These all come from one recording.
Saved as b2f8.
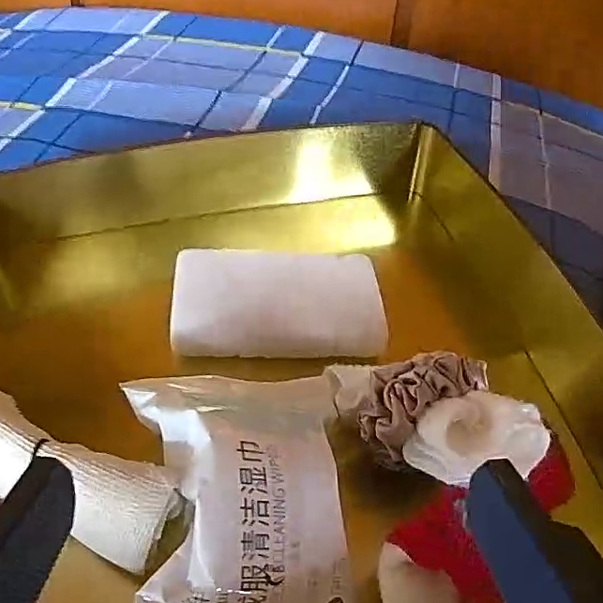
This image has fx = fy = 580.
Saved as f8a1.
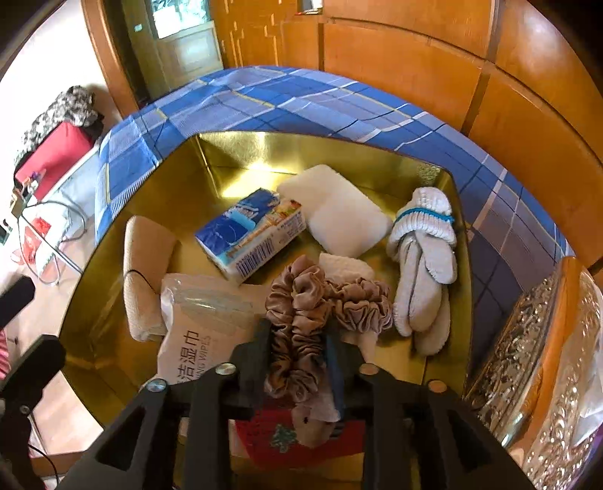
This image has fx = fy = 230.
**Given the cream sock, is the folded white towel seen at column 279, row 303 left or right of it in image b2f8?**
right

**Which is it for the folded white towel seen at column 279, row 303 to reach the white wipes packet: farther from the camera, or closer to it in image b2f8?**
closer

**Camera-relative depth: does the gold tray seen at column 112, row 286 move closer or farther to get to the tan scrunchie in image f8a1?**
closer

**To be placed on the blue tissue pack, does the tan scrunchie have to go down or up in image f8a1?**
up

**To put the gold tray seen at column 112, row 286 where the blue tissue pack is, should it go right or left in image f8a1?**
right

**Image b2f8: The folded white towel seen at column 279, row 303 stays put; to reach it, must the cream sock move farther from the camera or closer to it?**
farther

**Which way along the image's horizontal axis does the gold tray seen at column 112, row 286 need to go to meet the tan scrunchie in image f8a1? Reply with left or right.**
right

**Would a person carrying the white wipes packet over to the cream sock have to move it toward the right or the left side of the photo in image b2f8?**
left

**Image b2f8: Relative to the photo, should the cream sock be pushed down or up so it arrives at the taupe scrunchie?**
up

